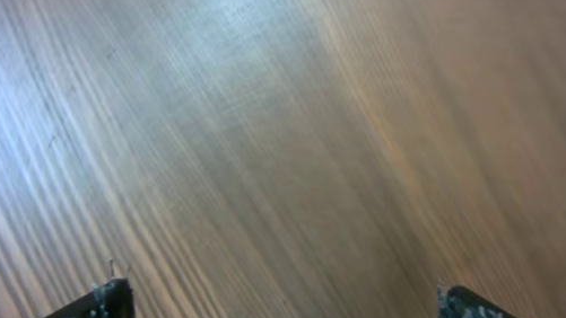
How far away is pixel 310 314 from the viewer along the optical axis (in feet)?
0.677

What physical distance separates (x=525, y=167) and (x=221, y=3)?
0.642 feet

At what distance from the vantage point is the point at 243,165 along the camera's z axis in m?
0.207

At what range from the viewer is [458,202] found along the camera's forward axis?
205 mm

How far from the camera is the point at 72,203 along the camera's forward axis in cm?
20.8

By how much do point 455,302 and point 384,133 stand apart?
0.129m

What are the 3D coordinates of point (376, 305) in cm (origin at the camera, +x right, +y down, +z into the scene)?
(5.4, 8.4, 20.6)

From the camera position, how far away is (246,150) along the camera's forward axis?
207mm

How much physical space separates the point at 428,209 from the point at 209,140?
13.0 cm

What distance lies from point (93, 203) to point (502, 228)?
9.21 inches

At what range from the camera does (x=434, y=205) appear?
0.206 m

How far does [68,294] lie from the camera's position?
0.683 feet

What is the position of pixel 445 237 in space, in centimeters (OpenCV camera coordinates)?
(9.3, 4.5, 20.5)

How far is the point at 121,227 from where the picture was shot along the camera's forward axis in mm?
208

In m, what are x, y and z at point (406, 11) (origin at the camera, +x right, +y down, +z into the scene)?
(0.069, -0.083, 0.206)

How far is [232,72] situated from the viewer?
207 mm

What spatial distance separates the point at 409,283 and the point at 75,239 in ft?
0.632

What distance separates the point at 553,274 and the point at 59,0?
322 mm
